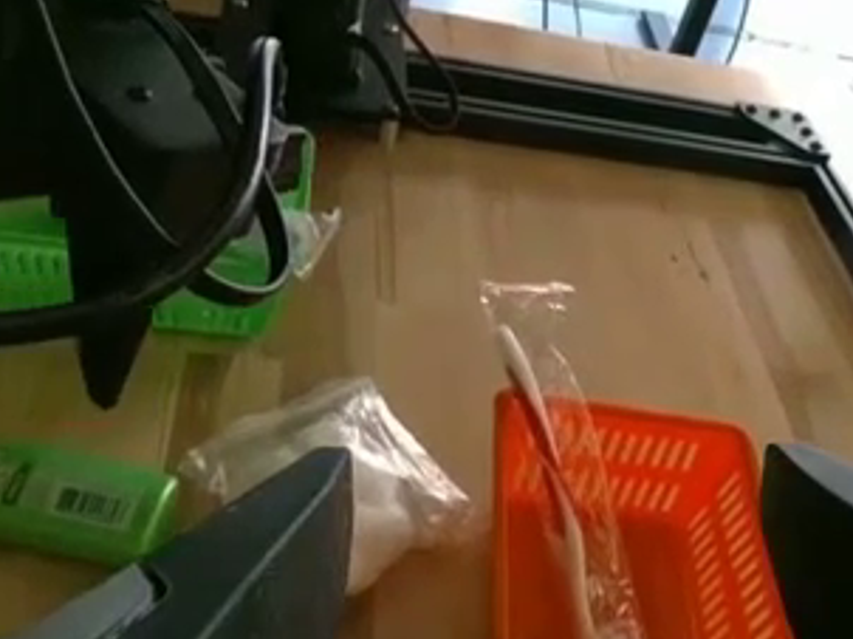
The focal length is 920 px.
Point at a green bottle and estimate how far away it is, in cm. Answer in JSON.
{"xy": [57, 501], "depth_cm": 32.9}
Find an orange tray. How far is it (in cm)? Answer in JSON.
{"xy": [690, 547], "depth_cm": 40.4}
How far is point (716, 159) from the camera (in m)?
0.650
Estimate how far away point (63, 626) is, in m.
0.063
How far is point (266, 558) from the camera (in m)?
0.074
